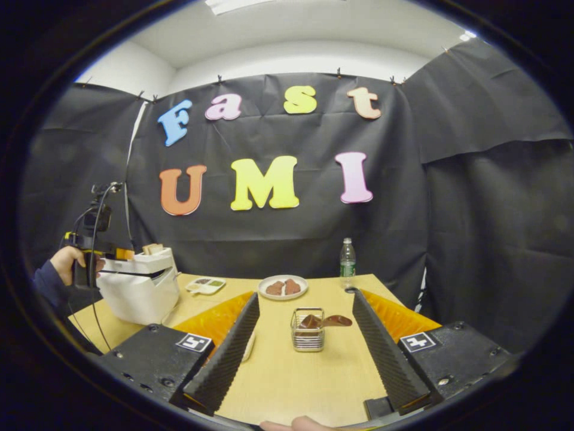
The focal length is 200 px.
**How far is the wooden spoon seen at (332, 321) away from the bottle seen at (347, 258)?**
approx. 17.0 inches

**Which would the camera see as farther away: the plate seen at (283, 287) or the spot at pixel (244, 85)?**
the spot at pixel (244, 85)

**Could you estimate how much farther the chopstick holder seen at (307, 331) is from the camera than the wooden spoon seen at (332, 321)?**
approx. 2.3 inches

